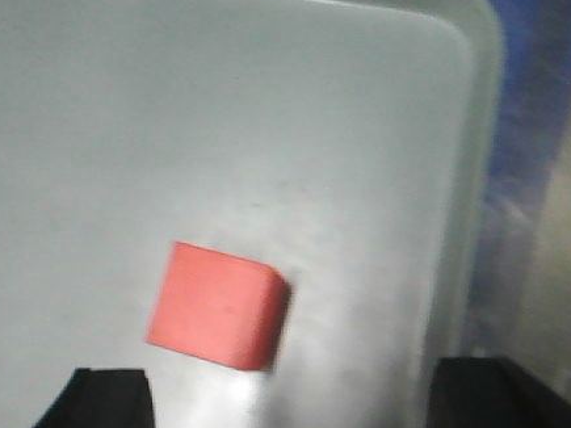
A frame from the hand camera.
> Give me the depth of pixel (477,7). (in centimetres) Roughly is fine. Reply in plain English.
In camera coordinates, pixel (477,7) has a depth of 24 cm.
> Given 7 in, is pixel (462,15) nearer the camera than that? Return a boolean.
False
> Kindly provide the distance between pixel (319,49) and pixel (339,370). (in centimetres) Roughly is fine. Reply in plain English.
Measured in 3D, the distance from pixel (319,49) to pixel (339,370) is 13 cm.
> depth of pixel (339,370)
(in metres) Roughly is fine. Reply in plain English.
The camera sees pixel (339,370) at a depth of 0.24 m.
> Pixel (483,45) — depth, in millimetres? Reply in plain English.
The distance from the camera to pixel (483,45) is 247 mm.
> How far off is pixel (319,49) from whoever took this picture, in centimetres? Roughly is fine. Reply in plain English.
The range from the camera to pixel (319,49) is 26 cm.
